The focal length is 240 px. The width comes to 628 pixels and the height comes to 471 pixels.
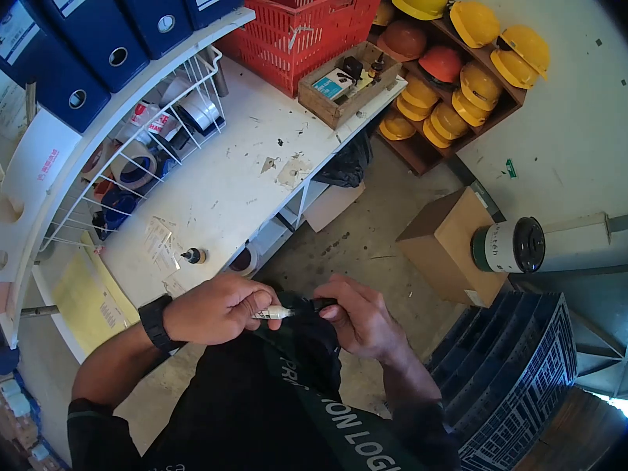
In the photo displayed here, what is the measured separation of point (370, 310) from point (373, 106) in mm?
470

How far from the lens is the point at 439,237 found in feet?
3.18

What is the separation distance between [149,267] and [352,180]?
2.175ft

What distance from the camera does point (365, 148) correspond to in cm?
79.7

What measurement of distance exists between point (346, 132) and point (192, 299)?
0.44m

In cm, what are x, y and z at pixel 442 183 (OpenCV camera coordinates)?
(90.9, -36.3, 151.5)

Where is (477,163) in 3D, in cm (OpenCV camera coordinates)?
(108.2, -47.0, 127.5)

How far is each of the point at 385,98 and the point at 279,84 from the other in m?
0.26

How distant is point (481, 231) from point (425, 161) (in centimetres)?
67.6

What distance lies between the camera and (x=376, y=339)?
0.24 metres

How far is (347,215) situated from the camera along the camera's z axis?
143.4 cm

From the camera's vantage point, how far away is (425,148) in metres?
1.42

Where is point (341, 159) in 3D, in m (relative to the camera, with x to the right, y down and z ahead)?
(0.095, -0.257, 0.792)

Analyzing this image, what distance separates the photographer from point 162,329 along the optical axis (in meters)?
0.18

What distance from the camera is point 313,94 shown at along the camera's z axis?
0.41 meters

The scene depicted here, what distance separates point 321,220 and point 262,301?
78.0 cm

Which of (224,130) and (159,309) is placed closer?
(159,309)

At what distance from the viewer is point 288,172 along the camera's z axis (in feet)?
1.52

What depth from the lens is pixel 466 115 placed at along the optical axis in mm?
805
